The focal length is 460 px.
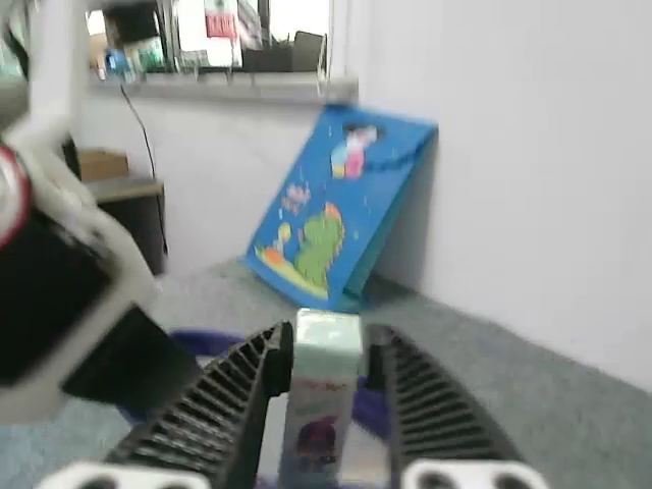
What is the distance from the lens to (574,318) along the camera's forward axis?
1.428 feet

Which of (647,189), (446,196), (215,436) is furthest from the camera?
(446,196)

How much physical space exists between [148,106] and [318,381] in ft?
3.139

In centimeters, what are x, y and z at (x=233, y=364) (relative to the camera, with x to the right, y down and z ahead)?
(-1.9, 2.7, 10.2)

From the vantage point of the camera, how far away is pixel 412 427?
87 millimetres

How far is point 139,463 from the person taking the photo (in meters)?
0.076

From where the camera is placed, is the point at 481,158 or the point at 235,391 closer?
the point at 235,391

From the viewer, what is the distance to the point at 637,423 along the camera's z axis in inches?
14.73

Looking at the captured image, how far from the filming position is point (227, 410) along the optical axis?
0.088m

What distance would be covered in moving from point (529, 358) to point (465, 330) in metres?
0.067

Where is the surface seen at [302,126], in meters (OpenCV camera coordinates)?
(-0.026, -0.156, 0.641)

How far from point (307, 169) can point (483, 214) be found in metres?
0.215

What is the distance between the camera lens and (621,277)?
1.301 feet

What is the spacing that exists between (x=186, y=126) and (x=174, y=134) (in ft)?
0.180

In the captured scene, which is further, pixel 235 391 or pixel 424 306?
pixel 424 306

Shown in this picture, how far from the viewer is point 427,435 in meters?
0.085

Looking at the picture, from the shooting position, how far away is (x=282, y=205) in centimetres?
58.5
